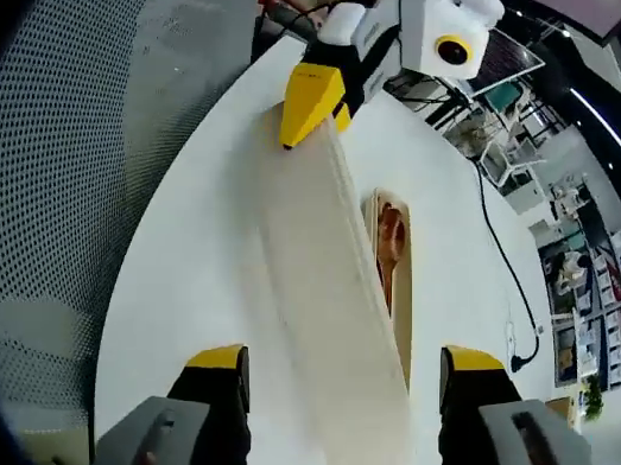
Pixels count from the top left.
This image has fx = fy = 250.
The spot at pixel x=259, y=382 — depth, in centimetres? 15
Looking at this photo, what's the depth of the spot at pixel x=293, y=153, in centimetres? 13
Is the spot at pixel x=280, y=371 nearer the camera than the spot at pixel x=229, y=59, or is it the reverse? spot at pixel x=280, y=371
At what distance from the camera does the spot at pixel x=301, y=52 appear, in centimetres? 39
